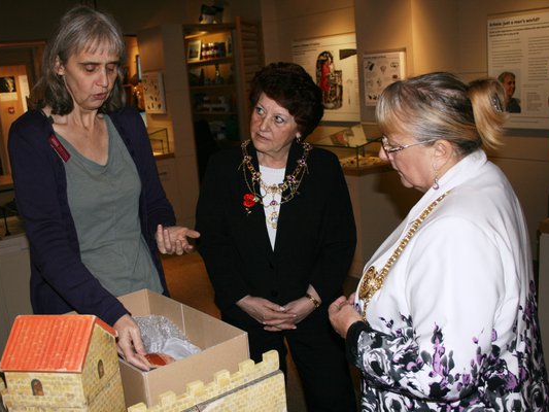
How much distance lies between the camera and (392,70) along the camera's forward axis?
236 inches

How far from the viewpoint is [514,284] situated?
1.44 metres

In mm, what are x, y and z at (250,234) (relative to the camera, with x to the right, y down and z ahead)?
(-96, 114, 2385)

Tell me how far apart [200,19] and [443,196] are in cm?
759

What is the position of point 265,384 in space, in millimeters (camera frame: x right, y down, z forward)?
(-19, 363, 1199)

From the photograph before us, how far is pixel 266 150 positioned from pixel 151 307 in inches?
37.0

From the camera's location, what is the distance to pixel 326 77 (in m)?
7.44

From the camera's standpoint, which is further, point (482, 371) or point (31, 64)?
point (31, 64)

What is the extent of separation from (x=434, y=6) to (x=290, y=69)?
3949 mm

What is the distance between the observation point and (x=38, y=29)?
8.45 m

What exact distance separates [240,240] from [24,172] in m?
0.95

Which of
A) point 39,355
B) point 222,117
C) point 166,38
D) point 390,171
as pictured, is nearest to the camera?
point 39,355

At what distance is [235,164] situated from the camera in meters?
2.45

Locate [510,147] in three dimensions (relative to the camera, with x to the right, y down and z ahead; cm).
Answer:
(228, -56, 577)

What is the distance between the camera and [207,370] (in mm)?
1218

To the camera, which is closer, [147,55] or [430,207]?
[430,207]

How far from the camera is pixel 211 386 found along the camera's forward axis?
3.69ft

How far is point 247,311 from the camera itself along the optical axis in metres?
2.41

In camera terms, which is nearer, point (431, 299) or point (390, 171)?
point (431, 299)

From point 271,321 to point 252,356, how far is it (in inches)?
7.7

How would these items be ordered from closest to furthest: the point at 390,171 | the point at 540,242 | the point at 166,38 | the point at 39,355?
the point at 39,355
the point at 540,242
the point at 390,171
the point at 166,38

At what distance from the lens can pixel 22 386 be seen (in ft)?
3.46

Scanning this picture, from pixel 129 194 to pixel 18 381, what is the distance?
3.03 feet
